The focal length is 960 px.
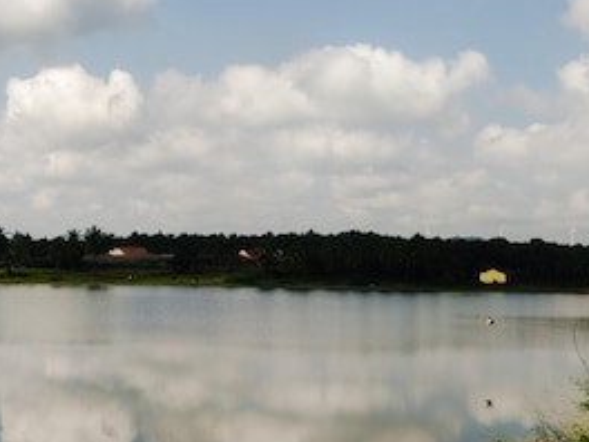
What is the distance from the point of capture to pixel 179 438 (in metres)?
36.1

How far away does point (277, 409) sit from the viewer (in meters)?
43.0

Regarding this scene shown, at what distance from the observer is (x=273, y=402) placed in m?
44.9

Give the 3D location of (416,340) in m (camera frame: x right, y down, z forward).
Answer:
(9.89, 9.75, 77.71)

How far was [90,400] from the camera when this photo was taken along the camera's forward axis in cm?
4433

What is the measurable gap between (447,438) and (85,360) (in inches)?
1186

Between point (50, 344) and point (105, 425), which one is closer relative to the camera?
point (105, 425)

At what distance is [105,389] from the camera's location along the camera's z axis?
4796cm

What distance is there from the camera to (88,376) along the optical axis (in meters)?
52.6

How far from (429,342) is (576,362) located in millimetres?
15065

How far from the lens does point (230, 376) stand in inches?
2128

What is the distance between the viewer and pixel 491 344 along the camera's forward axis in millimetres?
74151

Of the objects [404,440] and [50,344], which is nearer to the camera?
[404,440]

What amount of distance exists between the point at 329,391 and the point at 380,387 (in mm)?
3345

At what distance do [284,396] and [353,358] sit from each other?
17.8 m

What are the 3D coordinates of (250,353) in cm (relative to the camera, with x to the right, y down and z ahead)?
(-300, 918, 6579)

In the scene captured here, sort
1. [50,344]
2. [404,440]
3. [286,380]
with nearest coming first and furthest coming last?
[404,440] < [286,380] < [50,344]

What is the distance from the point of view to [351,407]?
4389 centimetres

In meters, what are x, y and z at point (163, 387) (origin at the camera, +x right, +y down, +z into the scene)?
(-6.72, 8.57, 49.05)

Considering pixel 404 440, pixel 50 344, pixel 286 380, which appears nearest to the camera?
pixel 404 440

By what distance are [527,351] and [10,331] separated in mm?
41830

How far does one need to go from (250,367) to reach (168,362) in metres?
5.28
